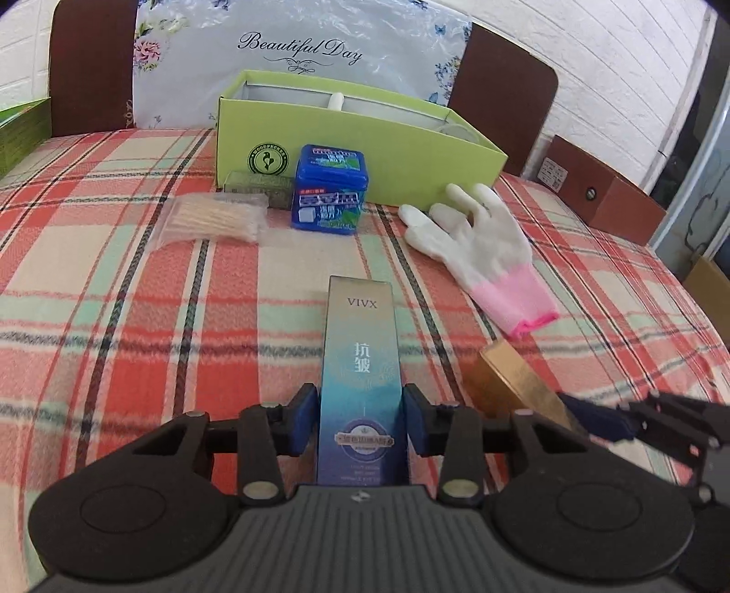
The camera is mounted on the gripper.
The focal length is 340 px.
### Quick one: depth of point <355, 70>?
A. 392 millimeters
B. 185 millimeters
A

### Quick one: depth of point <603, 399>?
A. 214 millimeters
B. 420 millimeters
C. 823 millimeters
A

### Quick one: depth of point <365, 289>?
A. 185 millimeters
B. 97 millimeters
A

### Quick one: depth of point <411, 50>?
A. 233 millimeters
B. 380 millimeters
B

